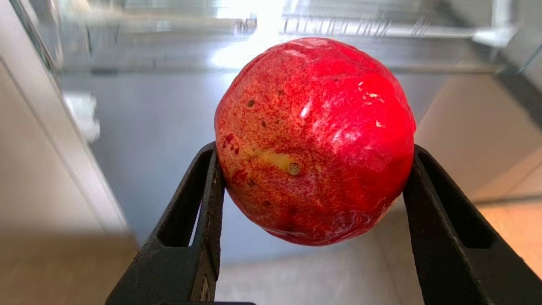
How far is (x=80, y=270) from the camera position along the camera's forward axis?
93.7cm

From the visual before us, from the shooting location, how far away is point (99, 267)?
3.064 feet

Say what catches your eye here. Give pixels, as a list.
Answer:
- red apple (315, 140)

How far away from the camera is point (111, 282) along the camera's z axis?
0.916 metres

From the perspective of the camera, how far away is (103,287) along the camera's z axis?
0.914 meters
